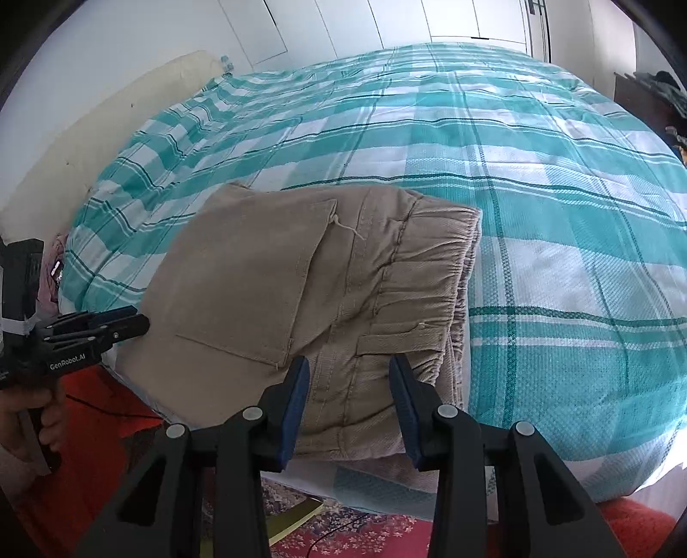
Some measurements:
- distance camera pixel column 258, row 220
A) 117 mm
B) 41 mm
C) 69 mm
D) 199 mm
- D
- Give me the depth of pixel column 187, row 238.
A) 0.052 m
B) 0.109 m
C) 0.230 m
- C
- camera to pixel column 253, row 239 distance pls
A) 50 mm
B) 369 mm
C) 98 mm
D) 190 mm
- D
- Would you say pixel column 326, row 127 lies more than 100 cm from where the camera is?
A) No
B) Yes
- A
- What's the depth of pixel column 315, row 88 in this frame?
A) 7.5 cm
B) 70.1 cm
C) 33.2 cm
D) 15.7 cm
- B
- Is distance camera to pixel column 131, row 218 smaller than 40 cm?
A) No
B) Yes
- A
